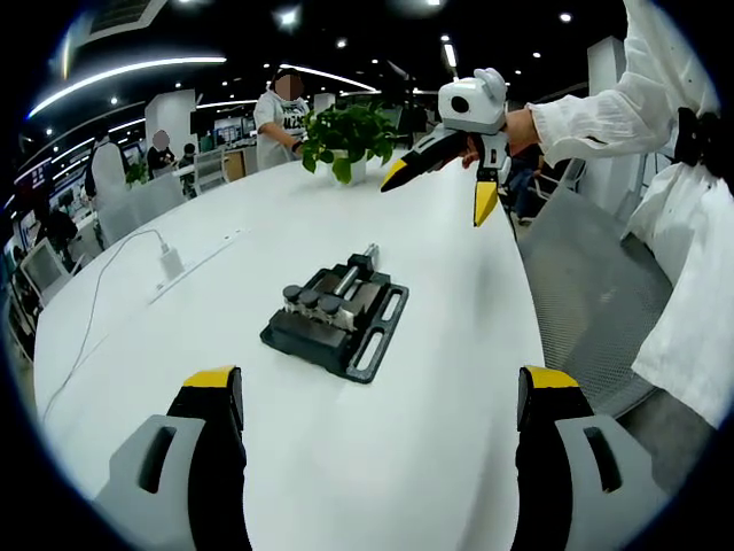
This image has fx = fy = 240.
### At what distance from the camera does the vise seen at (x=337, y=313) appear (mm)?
224

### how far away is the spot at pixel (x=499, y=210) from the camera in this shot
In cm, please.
68.9

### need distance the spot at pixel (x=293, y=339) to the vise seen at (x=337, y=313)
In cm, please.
5.2

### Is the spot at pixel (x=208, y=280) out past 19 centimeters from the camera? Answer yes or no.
yes

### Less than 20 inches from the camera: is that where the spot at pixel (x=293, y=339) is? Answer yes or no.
yes

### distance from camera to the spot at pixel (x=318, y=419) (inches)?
7.3

